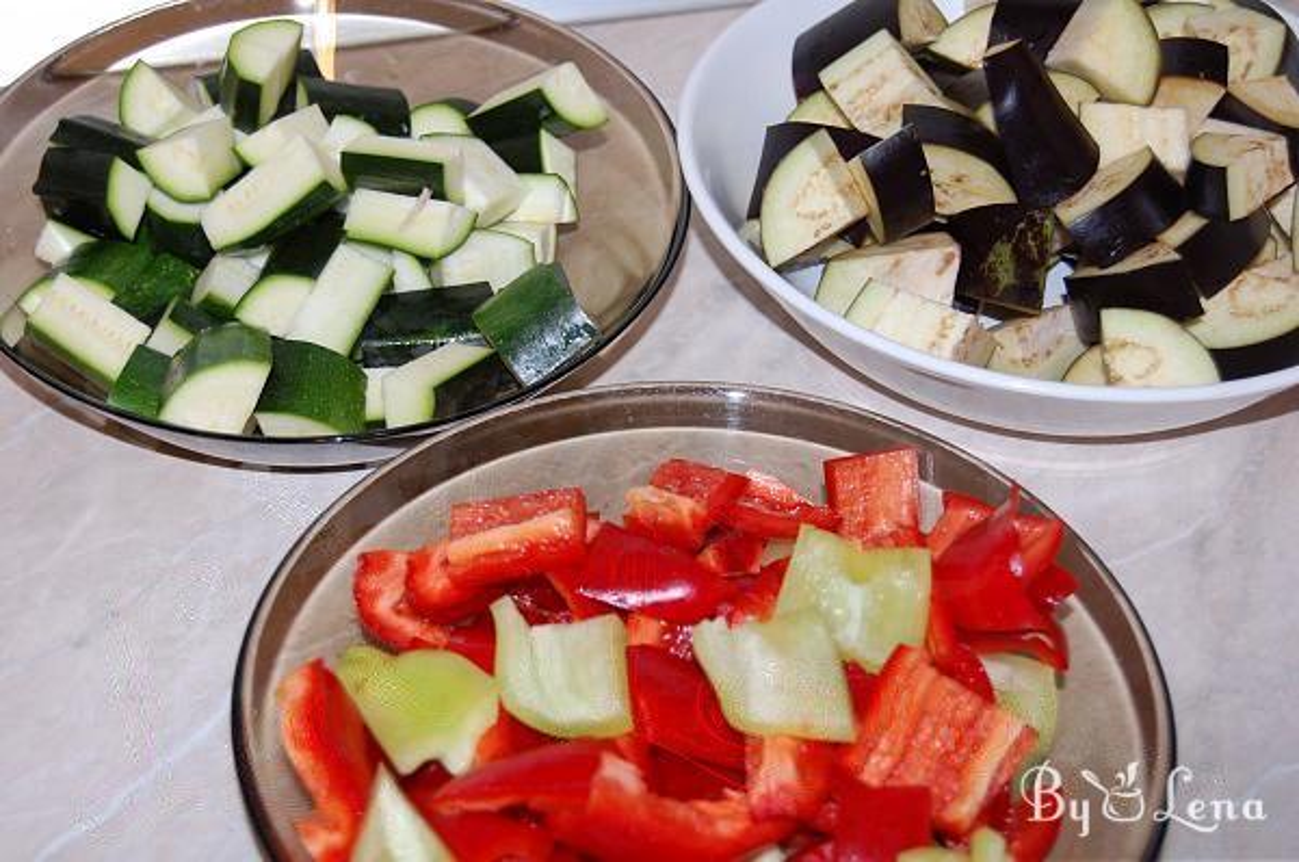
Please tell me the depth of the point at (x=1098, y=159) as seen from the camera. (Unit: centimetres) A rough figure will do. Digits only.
70

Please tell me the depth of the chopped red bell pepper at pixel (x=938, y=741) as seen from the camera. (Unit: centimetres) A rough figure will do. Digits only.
54

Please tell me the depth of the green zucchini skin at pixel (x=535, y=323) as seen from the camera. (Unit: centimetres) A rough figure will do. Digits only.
66

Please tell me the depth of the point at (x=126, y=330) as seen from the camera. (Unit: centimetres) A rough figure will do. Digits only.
68

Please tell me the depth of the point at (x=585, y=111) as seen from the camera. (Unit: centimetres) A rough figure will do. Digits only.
75

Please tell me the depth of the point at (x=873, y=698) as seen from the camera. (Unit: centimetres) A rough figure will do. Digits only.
54

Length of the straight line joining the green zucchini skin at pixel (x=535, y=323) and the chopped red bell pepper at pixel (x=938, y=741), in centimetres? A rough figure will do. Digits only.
20

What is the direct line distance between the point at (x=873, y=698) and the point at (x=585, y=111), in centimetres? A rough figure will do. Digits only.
28

